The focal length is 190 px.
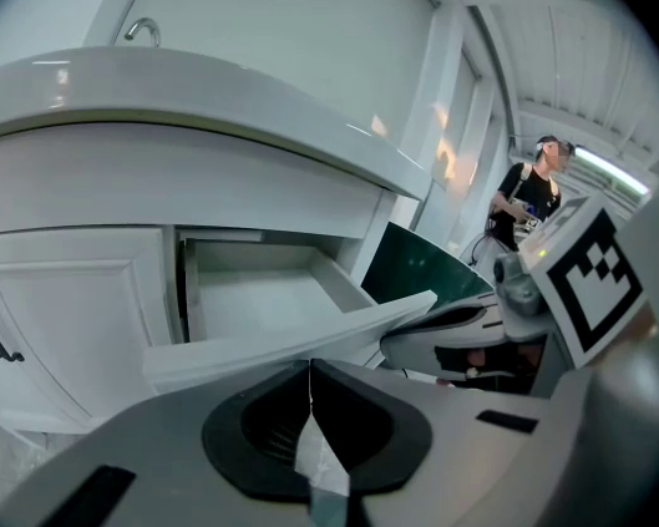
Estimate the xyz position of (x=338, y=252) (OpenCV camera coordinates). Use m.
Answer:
(0.017, -0.022, 0.372)

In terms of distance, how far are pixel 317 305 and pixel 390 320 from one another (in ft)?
0.570

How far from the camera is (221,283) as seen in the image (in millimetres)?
265

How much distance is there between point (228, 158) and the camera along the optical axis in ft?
0.478

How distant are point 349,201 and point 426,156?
1.202 metres

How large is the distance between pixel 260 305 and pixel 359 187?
225 mm

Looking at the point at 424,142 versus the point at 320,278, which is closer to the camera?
the point at 320,278

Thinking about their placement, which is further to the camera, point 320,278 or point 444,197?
point 444,197

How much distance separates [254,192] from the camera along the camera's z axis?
17.8 centimetres

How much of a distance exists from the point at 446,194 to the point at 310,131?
216.2 centimetres

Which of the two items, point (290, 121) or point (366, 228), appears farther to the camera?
point (366, 228)

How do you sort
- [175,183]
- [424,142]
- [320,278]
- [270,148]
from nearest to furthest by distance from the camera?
[175,183]
[270,148]
[320,278]
[424,142]

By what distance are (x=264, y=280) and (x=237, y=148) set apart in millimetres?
219

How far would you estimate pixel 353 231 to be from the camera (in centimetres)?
30.0

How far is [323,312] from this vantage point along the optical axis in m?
0.304

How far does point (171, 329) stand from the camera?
0.189m

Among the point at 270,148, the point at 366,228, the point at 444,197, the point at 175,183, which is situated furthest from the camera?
the point at 444,197

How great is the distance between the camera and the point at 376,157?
203 mm

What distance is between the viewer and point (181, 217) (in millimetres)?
145

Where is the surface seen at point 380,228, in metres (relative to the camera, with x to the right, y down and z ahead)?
(0.092, -0.063, 0.335)

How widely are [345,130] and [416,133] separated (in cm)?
125.4

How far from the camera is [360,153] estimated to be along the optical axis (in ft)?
0.617

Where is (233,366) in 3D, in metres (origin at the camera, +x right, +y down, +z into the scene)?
(-0.052, 0.058, 0.087)
